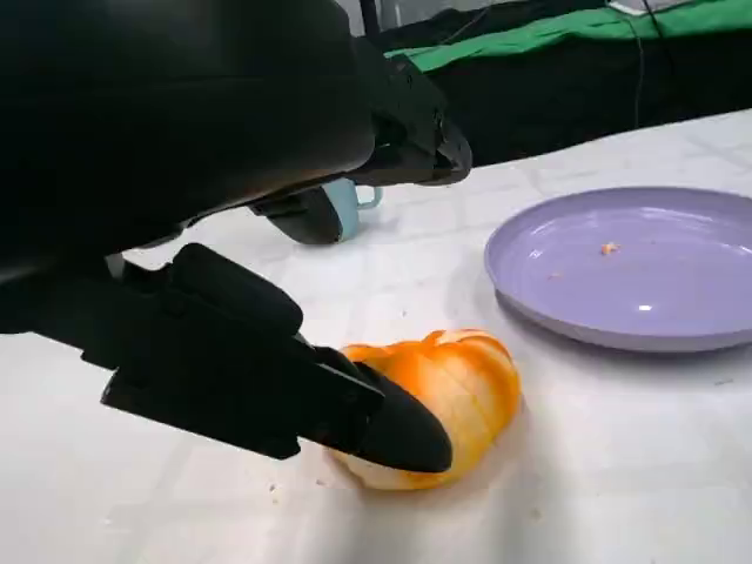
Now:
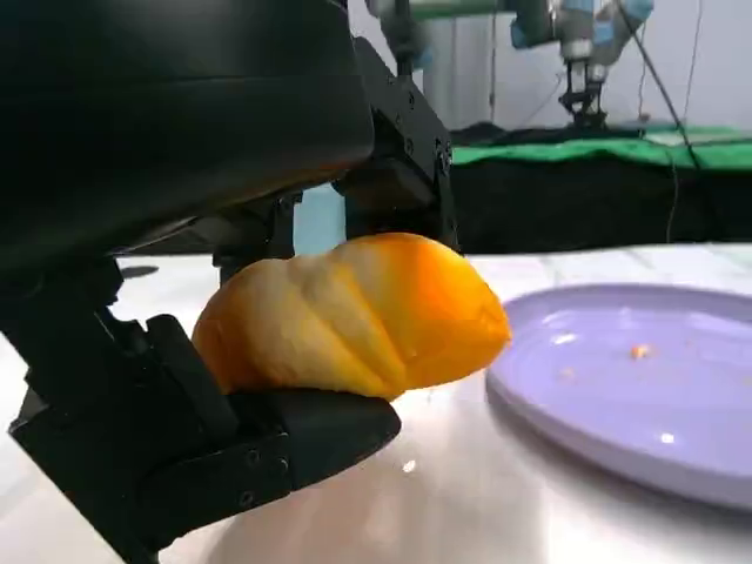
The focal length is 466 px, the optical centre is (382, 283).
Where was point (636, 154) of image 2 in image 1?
[601, 33]
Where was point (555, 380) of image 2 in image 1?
[547, 282]
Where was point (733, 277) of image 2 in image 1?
[688, 159]
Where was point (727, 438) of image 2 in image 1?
[669, 307]
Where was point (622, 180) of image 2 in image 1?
[589, 61]
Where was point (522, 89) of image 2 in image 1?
out of view
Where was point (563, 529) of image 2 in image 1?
[563, 386]
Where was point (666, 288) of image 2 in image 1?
[628, 189]
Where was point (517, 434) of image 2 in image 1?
[525, 328]
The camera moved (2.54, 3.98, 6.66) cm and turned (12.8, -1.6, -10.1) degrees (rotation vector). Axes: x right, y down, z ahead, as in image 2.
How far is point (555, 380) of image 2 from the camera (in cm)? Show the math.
In image 1: (547, 282)
Lens distortion: small
Corrected for the turn = (547, 282) rotated by (-12.8, 1.6, 10.1) degrees = (555, 420)
Disparity in y = 420 - 380 = 40 px
Pixels from centre = 420 - 283 = 137 px
Depth = (focal length * move down - pixels from centre * move ahead) / disparity = (466 * 3.98 - 137 * 6.66) / 40 = (1854.68 - 912.42) / 40 = 942.26 / 40 = 23.6 cm
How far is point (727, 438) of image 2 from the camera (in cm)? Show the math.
In image 1: (669, 307)
Lens distortion: small
Corrected for the turn = (669, 307) rotated by (-12.8, 1.6, 10.1) degrees = (684, 471)
Disparity in x = 684 - 727 = -43 px
Pixels from centre = 684 - 382 = 302 px
Depth = (focal length * move right - pixels from centre * move ahead) / disparity = (466 * 2.54 - 302 * 6.66) / (-43) = (1183.64 - 2011.32) / (-43) = -827.68 / (-43) = 19.2 cm
